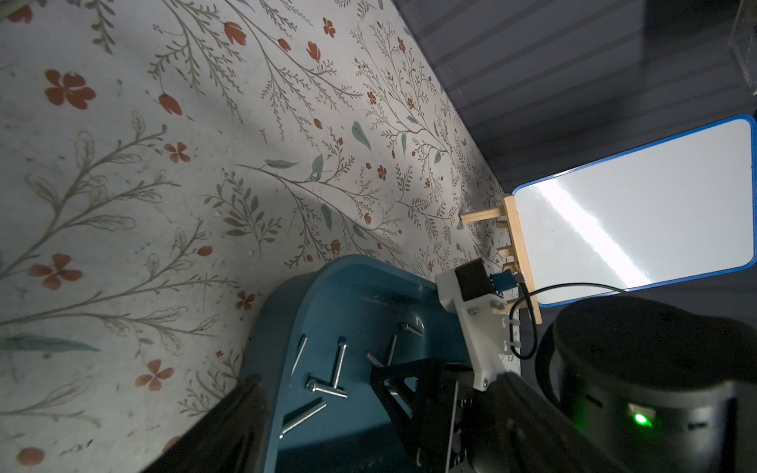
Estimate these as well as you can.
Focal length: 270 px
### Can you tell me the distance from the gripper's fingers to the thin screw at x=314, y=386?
0.121 meters

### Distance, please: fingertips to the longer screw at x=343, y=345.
0.135 meters

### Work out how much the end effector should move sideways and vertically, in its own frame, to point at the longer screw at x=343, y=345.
0.028 meters left, 0.089 meters down

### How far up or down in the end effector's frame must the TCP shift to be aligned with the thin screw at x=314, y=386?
0.091 meters down

